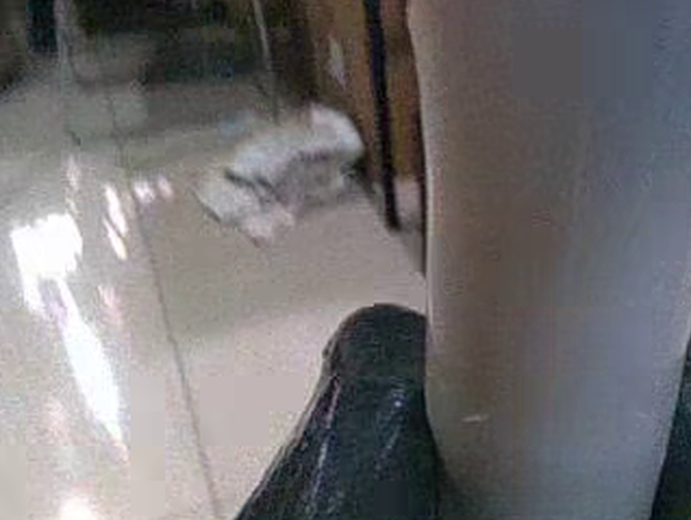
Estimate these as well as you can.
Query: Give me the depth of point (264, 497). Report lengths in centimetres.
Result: It's roughly 6.7 cm from the lens.
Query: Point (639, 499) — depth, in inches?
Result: Estimated at 2.7 in.
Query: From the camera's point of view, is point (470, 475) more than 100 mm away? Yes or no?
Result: no
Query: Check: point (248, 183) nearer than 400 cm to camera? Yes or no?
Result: yes
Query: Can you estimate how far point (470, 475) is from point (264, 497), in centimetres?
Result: The distance is about 1.6 cm.
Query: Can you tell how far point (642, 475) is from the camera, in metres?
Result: Depth: 0.068 m.
